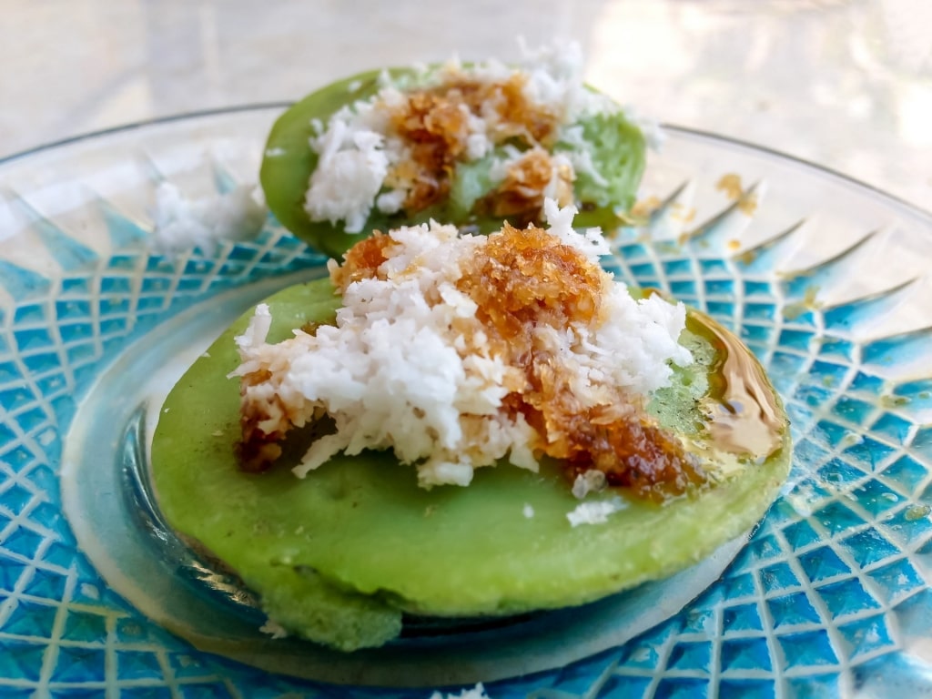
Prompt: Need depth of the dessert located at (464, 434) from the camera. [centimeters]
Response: The camera is separated from the dessert located at (464, 434) by 16.6 centimeters.

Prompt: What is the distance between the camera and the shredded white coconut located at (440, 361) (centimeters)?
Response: The distance between the lens and the shredded white coconut located at (440, 361) is 16.3 centimeters.

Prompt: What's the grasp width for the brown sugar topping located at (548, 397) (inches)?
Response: The breadth of the brown sugar topping located at (548, 397) is about 0.8 inches.

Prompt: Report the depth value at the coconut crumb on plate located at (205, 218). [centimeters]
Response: The coconut crumb on plate located at (205, 218) is at a depth of 25.0 centimeters.

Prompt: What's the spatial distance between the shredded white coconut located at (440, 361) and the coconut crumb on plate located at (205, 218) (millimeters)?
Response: The segment joining the shredded white coconut located at (440, 361) and the coconut crumb on plate located at (205, 218) has a length of 102 millimeters.

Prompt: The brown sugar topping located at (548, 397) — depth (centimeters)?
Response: The camera is separated from the brown sugar topping located at (548, 397) by 16.9 centimeters.

